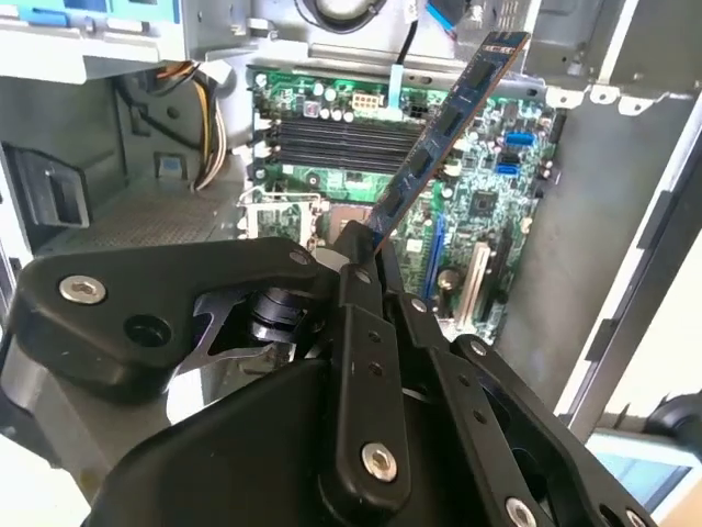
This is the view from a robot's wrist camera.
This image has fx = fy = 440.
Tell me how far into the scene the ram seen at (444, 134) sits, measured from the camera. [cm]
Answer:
14.0
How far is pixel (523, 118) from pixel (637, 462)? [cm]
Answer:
44.2
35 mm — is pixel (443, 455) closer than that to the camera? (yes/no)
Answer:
No
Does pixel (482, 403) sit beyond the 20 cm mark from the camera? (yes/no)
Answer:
No
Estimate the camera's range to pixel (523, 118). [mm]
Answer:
337
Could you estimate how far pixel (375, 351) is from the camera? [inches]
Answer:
3.4
